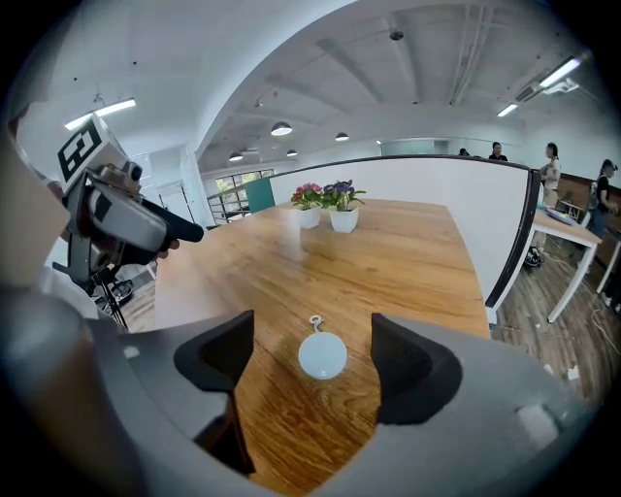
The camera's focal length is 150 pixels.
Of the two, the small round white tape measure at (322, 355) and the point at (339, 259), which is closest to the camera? The small round white tape measure at (322, 355).
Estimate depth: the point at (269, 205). About 146 cm.
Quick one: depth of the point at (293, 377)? About 12 cm.
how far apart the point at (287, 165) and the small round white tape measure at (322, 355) About 704 cm.
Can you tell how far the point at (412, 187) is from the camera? About 63 cm.
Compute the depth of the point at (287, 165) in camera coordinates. About 609 cm.
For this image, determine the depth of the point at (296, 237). About 44 cm.
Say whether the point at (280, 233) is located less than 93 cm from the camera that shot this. Yes.
